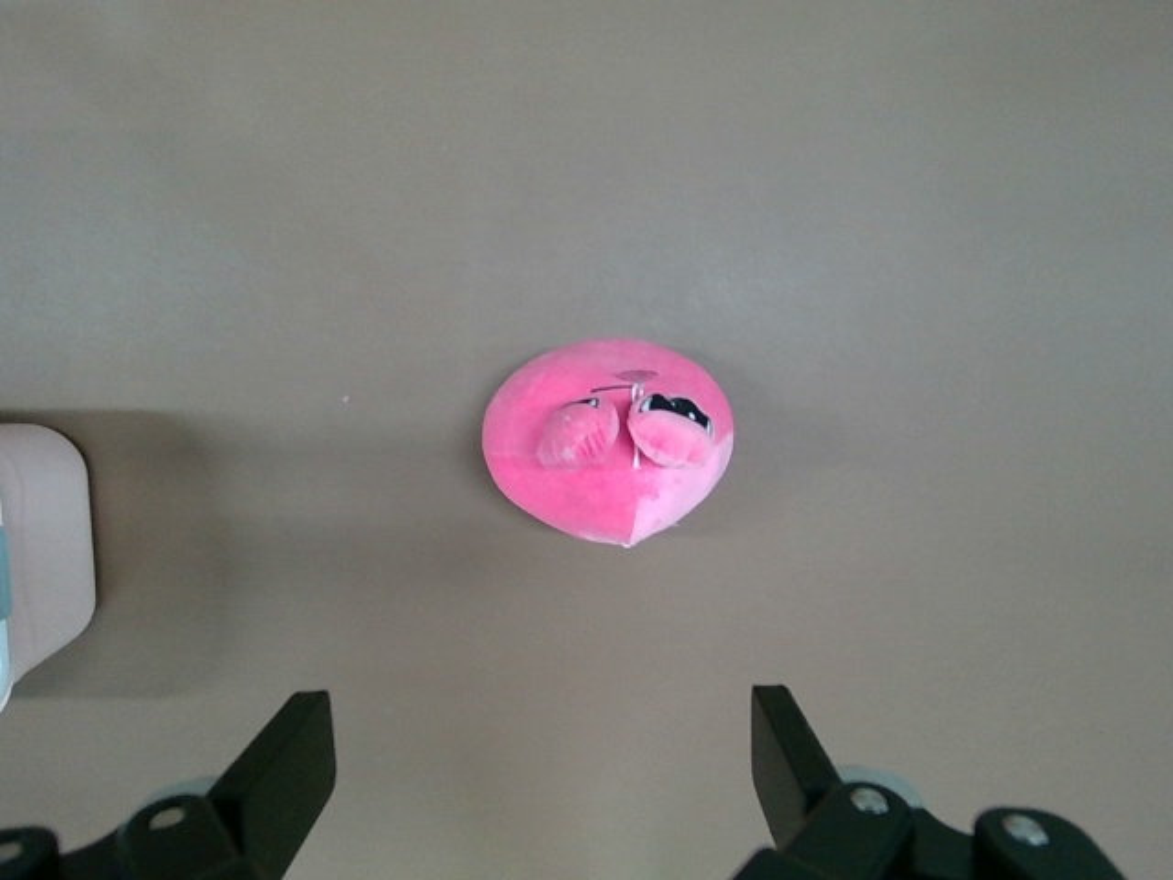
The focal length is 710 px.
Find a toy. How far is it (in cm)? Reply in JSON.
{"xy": [609, 431], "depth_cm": 44.2}
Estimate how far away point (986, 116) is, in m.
0.59
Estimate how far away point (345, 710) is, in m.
0.65
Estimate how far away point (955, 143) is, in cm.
59.3
